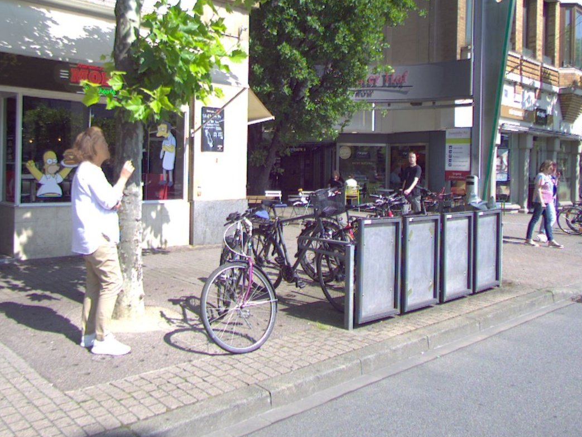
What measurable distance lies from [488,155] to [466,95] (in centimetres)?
175

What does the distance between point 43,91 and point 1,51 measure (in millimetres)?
1892

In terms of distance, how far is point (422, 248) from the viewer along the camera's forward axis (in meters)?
5.99

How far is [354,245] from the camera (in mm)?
5139

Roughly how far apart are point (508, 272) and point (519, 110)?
1151 centimetres

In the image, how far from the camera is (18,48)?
18.8 feet

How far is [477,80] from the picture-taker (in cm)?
1652

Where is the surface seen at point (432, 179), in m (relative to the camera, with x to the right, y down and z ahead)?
(4.59, -1.27, 18.83)

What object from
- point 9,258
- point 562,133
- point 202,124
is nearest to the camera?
point 9,258

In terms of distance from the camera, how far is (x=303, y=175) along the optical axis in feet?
112

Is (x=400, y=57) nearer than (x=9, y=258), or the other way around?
(x=9, y=258)

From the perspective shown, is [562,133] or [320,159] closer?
[562,133]

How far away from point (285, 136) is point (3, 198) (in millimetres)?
7756

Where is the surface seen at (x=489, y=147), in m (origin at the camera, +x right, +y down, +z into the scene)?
(5.58, -1.99, 16.47)

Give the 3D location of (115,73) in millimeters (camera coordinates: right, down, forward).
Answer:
(-1548, -1224, 4665)

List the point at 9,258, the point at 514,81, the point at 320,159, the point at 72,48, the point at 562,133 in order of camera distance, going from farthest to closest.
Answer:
the point at 320,159
the point at 562,133
the point at 514,81
the point at 9,258
the point at 72,48

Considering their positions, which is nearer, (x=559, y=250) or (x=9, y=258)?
(x=9, y=258)

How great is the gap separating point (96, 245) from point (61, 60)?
294cm

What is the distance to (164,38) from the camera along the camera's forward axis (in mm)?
4423

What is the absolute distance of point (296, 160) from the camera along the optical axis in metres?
35.0

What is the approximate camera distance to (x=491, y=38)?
16.1m

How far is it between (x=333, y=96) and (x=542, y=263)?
19.7 feet

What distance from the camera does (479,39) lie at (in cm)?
1633
